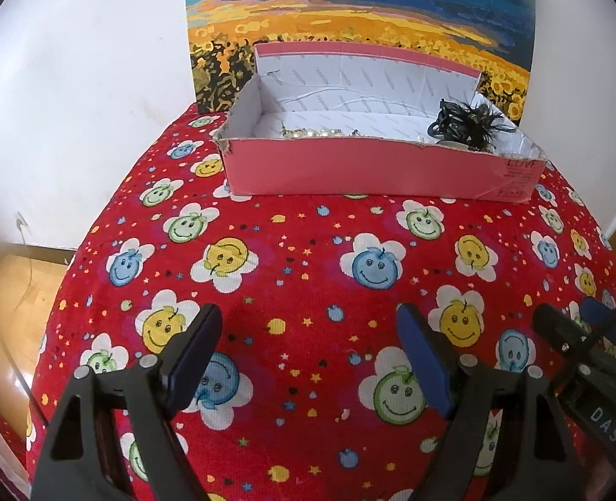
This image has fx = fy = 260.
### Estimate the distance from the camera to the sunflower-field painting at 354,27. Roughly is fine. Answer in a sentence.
From the look of it, the sunflower-field painting at 354,27 is 9 inches from the camera.

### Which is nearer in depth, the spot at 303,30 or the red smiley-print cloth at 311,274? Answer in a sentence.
Weighing the spot at 303,30 against the red smiley-print cloth at 311,274 for camera distance, the nearer is the red smiley-print cloth at 311,274.

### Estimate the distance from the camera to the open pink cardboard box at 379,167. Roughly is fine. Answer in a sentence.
In camera coordinates, the open pink cardboard box at 379,167 has a depth of 6 inches.

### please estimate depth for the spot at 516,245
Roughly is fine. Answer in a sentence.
Along the camera's viewing axis, the spot at 516,245 is 6 inches out.

